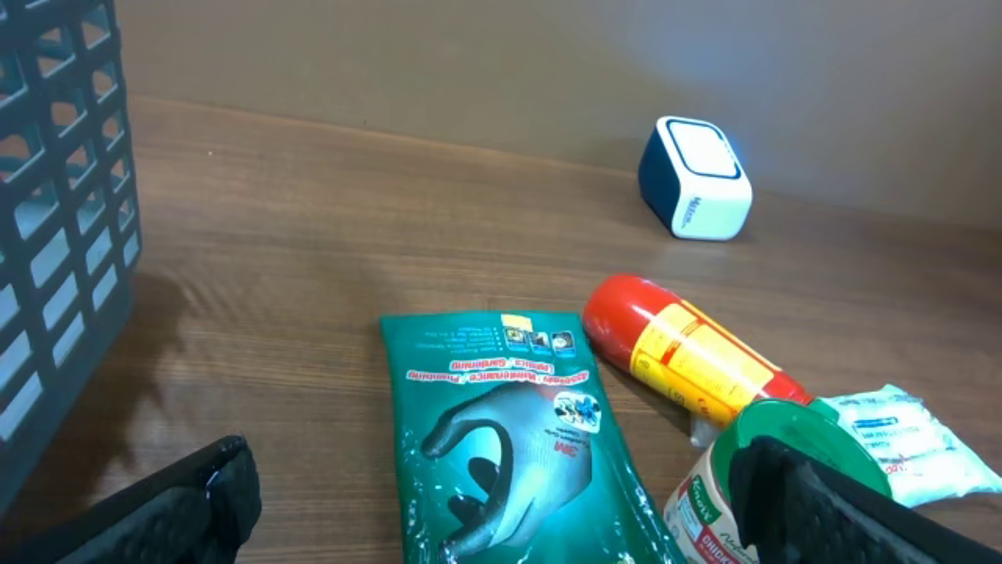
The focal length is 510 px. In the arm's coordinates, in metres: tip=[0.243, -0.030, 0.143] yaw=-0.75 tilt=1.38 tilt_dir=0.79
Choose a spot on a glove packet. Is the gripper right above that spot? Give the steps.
Glove packet: at (523, 492)
Going straight down, the gripper lands: below the image
Error right in the image ≈ 0.039 m
Error up in the image ≈ 0.080 m
Image right, in the arm's axes = (cos(yaw), sin(yaw)) = (cos(-0.75), sin(-0.75)) = (0.732, -0.682)
Image up, in the arm's axes = (-sin(yaw), cos(yaw)) = (0.682, 0.732)
Move = error right · image right + error up · image up = 0.039 · (0.732, -0.682) + 0.080 · (0.682, 0.732) = (0.083, 0.032) m
Target = tip + move = (0.243, -0.030) + (0.083, 0.032) = (0.326, 0.002) m
Length of the move = √(0.083² + 0.032²) = 0.089 m
Lined up (within 0.02 m)? 0.089 ≥ 0.02, so no
